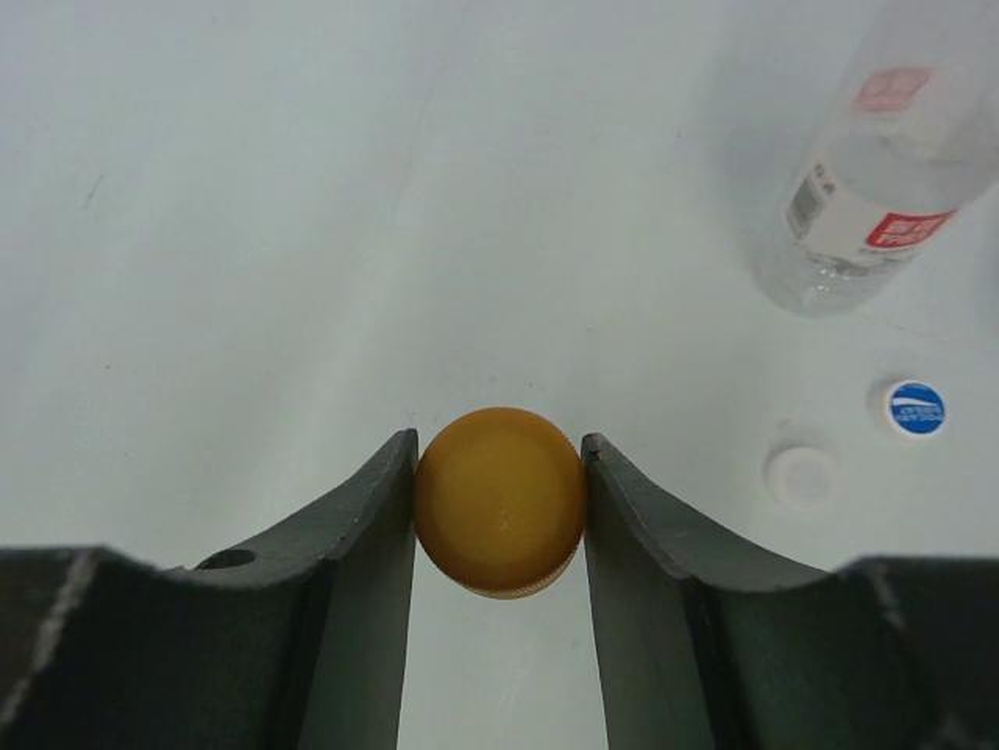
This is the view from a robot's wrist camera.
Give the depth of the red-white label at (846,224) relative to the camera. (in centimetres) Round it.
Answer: 23
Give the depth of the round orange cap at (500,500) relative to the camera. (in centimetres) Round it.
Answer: 13
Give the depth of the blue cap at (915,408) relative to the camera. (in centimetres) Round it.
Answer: 29
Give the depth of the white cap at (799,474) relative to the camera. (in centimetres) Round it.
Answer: 29
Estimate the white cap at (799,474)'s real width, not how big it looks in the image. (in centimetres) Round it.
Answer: 3
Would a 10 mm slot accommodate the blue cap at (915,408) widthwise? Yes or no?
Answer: No
